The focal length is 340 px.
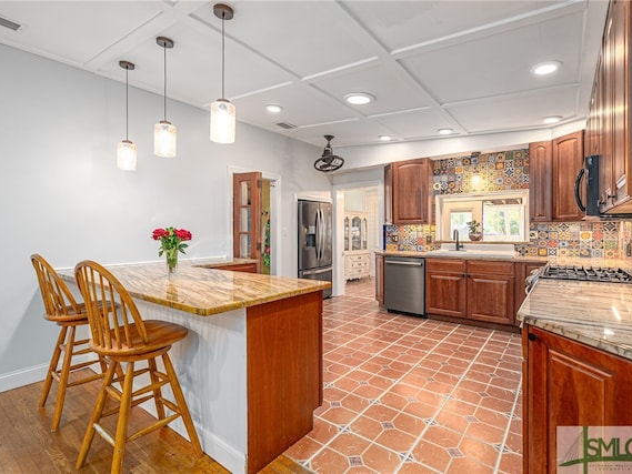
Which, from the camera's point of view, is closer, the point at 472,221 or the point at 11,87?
the point at 11,87

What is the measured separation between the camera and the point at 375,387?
2.59 meters

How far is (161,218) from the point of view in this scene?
11.6 feet

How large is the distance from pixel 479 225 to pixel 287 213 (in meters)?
2.71

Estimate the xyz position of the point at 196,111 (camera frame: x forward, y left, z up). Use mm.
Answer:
(3845, 1360, 1423)

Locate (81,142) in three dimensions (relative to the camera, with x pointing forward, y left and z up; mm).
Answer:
(2969, 2052, 827)

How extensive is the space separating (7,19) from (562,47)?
380 cm

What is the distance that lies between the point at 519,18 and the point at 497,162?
281cm

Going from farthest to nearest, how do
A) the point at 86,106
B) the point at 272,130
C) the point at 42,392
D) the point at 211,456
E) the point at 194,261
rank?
the point at 272,130 → the point at 194,261 → the point at 86,106 → the point at 42,392 → the point at 211,456

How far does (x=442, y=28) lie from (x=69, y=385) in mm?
3294

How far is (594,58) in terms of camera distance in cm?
244

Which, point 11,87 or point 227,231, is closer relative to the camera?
point 11,87

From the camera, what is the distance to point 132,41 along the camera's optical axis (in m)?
2.48

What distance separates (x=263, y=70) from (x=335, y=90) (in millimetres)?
747

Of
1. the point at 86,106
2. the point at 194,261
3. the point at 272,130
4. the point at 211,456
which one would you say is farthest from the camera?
the point at 272,130

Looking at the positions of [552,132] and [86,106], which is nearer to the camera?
[86,106]

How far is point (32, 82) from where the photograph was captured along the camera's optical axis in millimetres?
2708

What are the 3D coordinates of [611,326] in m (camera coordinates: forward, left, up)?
(1.19, -1.04, -0.32)

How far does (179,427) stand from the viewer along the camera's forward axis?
2018 mm

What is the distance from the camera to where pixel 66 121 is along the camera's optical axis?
289 cm

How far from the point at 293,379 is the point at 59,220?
95.4 inches

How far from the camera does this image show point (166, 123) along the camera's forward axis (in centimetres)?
254

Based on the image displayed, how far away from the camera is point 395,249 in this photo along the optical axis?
5346mm
